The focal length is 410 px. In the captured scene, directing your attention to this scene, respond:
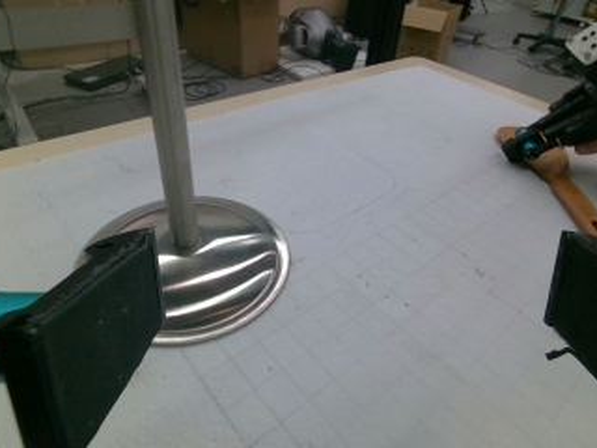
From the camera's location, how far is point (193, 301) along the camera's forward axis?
0.869 ft

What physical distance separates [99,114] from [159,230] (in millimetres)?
1750

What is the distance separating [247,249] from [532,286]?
0.219 metres

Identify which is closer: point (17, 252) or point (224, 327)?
point (224, 327)

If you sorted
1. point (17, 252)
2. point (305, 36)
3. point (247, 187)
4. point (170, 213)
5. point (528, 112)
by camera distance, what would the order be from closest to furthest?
point (170, 213)
point (17, 252)
point (247, 187)
point (528, 112)
point (305, 36)

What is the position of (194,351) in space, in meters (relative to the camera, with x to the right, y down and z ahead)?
(-0.061, 0.076, 0.243)

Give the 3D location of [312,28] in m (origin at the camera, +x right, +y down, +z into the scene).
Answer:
(0.085, -1.167, 2.414)

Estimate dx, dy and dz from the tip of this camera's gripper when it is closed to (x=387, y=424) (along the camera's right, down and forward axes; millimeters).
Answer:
(34, 100, 102)

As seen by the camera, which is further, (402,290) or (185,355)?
(402,290)

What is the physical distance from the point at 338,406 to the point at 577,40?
0.398m

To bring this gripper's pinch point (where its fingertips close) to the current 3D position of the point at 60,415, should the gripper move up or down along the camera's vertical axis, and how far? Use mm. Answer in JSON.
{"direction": "down", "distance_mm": 19}

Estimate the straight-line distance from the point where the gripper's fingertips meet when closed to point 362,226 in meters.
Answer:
0.233

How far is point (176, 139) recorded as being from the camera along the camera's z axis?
0.776ft

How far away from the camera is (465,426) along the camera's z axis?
21.6cm

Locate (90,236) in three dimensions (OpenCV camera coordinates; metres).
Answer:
(-0.159, 0.009, 0.315)

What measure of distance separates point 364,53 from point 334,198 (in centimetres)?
237.7

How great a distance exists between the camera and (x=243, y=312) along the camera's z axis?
263 mm

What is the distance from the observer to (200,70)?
89.88 inches

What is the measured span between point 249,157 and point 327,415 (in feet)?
0.893

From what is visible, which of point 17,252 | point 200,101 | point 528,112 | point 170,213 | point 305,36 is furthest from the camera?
point 305,36

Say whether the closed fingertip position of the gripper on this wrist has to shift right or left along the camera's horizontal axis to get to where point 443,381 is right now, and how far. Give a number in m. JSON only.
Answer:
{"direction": "right", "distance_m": 0.072}

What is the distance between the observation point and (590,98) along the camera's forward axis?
0.391 metres

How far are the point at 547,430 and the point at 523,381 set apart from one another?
29 millimetres

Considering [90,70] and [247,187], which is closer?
[247,187]

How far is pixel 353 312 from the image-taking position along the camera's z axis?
0.272 m

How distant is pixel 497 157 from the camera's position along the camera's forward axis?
1.498 feet

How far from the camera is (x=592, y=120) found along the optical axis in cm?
38.1
